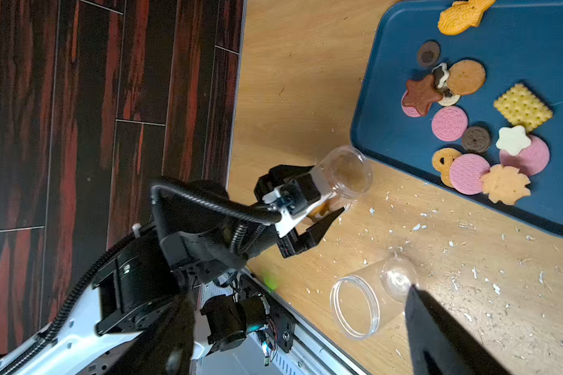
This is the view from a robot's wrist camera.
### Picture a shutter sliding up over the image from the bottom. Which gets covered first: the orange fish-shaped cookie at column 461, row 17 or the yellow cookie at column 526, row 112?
The yellow cookie

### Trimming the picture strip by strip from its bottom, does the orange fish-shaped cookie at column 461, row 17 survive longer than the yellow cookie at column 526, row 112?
Yes

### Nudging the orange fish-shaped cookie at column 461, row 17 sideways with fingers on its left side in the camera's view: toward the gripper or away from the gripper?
Away from the gripper

